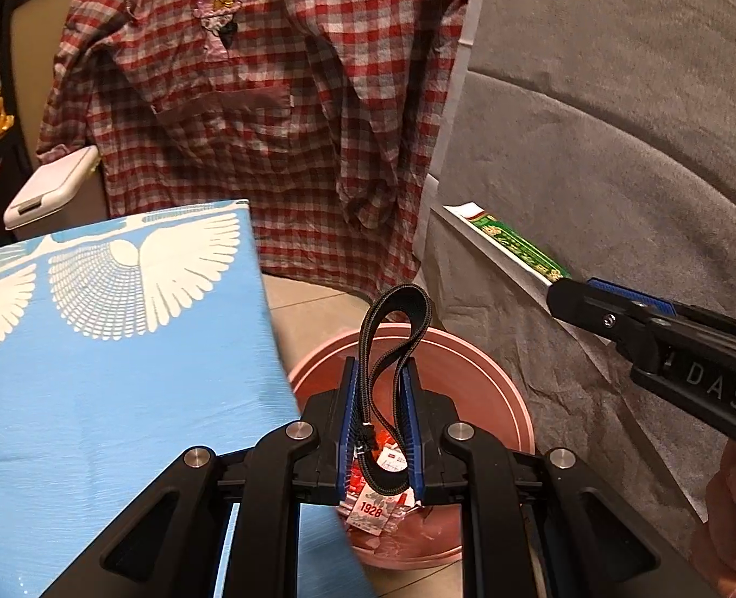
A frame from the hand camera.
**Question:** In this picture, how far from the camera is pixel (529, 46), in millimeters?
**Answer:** Estimated at 220mm.

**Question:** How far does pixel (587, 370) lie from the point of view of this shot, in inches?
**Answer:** The depth is 10.1in.

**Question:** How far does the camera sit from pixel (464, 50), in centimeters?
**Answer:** It's about 29.6cm away.

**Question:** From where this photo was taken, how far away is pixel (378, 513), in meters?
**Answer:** 0.355m or so.

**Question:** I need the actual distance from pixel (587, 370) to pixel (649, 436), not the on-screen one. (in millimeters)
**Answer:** 92mm or so.

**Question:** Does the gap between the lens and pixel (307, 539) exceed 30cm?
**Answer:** No.

